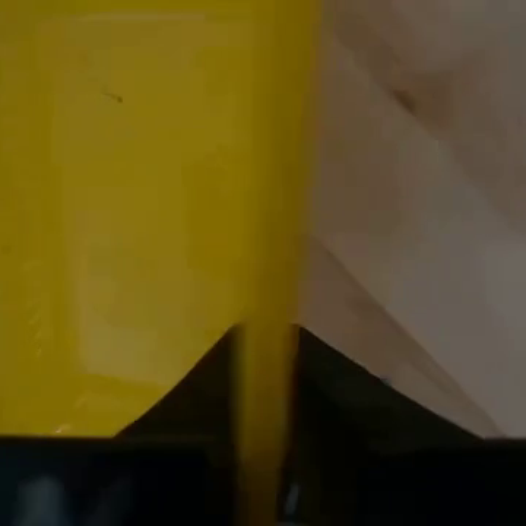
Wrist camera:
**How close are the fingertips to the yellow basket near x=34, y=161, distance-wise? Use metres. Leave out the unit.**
0.113

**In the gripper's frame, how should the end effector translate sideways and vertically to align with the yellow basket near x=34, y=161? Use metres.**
left by 0.080, up by 0.034

